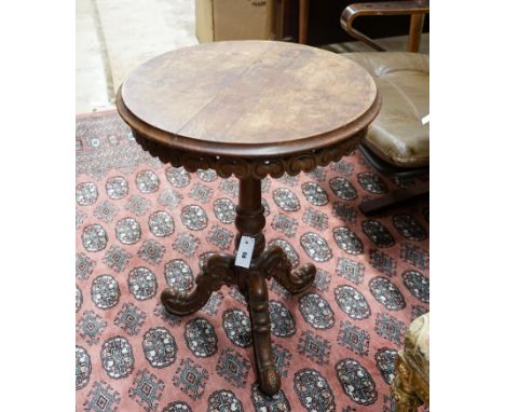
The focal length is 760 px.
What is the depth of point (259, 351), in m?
1.798
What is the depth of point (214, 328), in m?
1.924
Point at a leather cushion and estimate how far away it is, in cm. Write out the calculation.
Position in the image: (399, 106)
Edges: (392, 52), (406, 166)
Span in the image = √((406 - 392)² + (166 - 52)²) = 115 px
Physical span ≈ 31.8 cm
Distance = focal length · physical span / span in the image = 760 · 31.8 / 115 = 210.2 cm
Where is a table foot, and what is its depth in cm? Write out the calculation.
Position in the image: (262, 333)
Edges: (255, 271), (270, 395)
Span in the image = √((270 - 255)² + (395 - 271)²) = 125 px
Physical span ≈ 29.9 cm
Distance = focal length · physical span / span in the image = 760 · 29.9 / 125 = 181.8 cm
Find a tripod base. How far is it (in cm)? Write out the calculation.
Position in the image: (251, 294)
Edges: (206, 263), (280, 378)
Span in the image = √((280 - 206)² + (378 - 263)²) = 137 px
Physical span ≈ 33.5 cm
Distance = focal length · physical span / span in the image = 760 · 33.5 / 137 = 185.8 cm
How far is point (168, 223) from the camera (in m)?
2.290
